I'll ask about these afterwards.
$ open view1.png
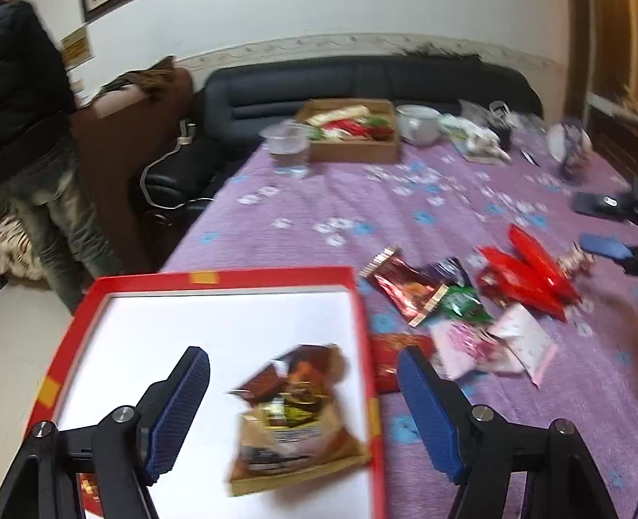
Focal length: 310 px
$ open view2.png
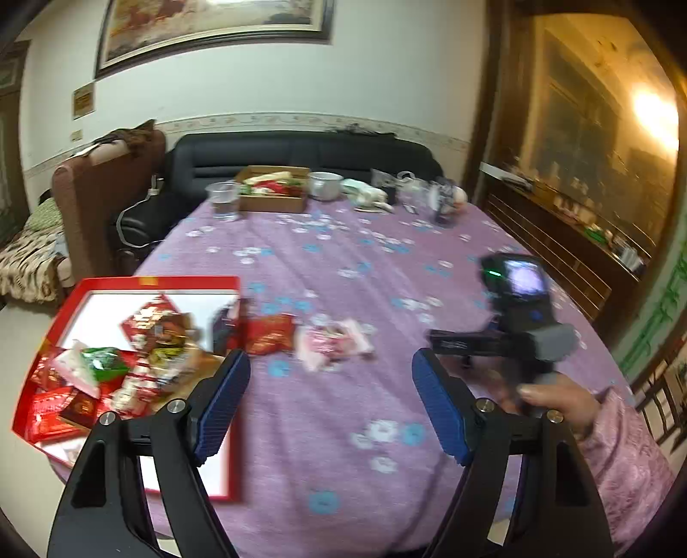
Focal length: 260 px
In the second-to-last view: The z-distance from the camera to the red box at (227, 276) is 0.27 metres.
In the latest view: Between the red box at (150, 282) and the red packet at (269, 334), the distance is 0.19 metres.
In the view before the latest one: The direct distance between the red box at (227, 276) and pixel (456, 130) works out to 0.54 metres.
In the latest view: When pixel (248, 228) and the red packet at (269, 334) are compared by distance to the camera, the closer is the red packet at (269, 334).
